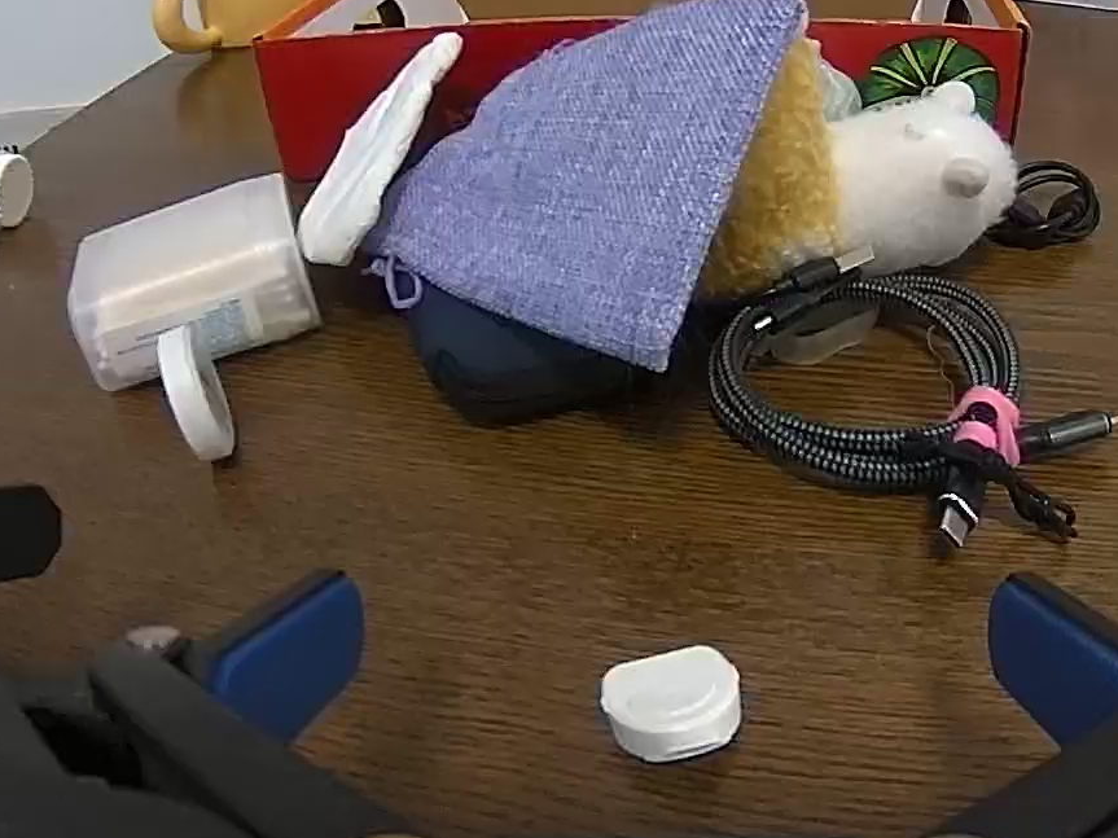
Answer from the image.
Find the true width of the small white cap at (674, 706). [centimetres] A rough figure will do. Digits only.
=> 3
Let me know the depth of the small white cap at (674, 706). [centimetres] A rough figure will do. Digits only.
=> 18
